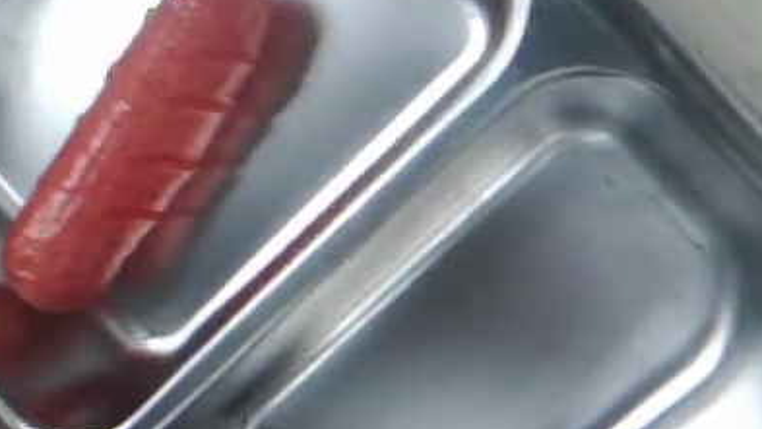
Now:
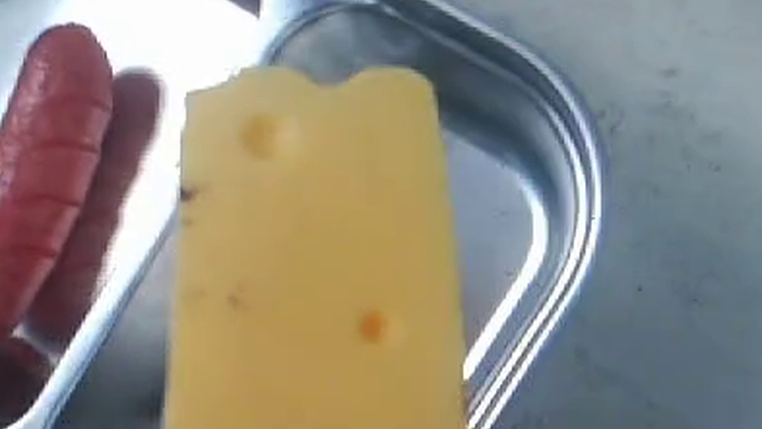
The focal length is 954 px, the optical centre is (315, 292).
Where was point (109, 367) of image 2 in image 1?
[216, 397]
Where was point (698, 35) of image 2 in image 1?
out of view
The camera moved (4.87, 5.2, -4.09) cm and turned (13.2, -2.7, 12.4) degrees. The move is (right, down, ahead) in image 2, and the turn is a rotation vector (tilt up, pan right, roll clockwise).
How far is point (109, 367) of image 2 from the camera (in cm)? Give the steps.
Match in image 1: (216, 397)
Lens distortion: small
Corrected for the turn = (216, 397) rotated by (-13.2, 2.7, -12.4) degrees = (308, 642)
Parallax in y = 642 − 367 = 275 px
Pixels from centre = 642 − 292 = 350 px
Depth = (focal length × move down − pixels from centre × move ahead) / parallax = (954 × 5.2 − 350 × (-4.09)) / 275 = (4960.8 − (-1431.5)) / 275 = 6392.3 / 275 = 23.2 cm
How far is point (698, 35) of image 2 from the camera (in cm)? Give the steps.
Match in image 1: out of view, so can't triangulate
Depth by eye ≈ 23.7 cm
